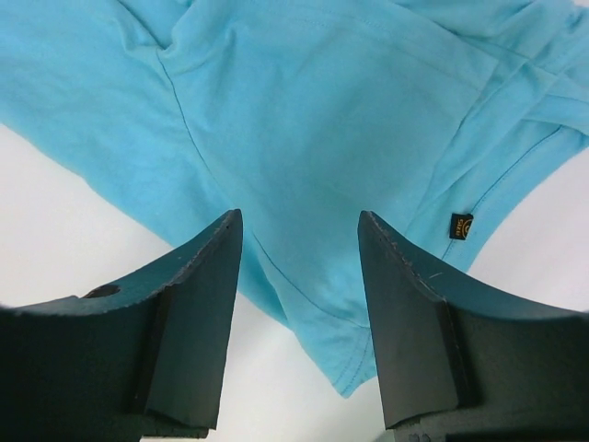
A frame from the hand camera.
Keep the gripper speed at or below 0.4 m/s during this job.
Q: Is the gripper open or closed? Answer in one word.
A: Open
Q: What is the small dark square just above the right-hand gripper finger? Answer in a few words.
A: A small fabric label
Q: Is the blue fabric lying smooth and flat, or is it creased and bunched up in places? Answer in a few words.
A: Creased and bunched in places
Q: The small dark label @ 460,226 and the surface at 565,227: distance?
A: 79 mm
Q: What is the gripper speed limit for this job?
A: The gripper speed limit is 0.4 m/s.
